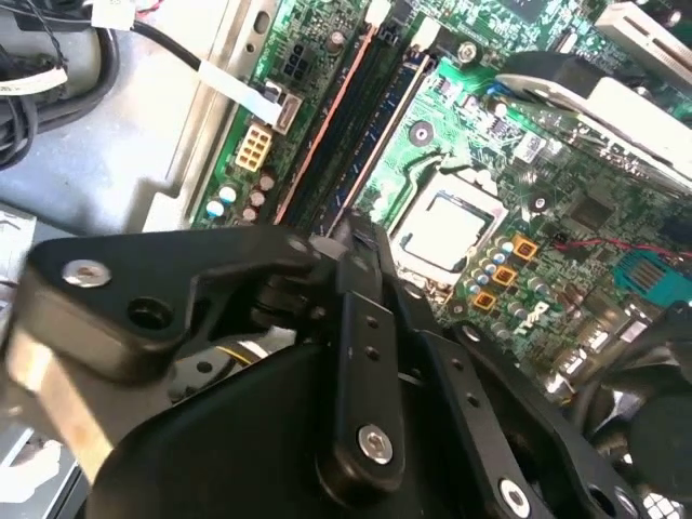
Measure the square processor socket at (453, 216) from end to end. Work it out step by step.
True span ≈ 5.4 cm
Edges: (415, 271), (475, 187)
Span in pixels = √((475 − 415)² + (271 − 187)²) = 103 px
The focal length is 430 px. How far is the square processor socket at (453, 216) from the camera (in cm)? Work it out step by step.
Distance = focal length × true span ÷ span in pixels = 430 × 5.4 ÷ 103 = 22.5 cm
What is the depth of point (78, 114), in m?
0.20
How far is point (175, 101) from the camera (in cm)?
20.3
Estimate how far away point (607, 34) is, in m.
0.18
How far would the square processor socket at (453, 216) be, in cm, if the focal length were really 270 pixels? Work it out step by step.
Distance = focal length × true span ÷ span in pixels = 270 × 5.4 ÷ 103 = 14.2 cm
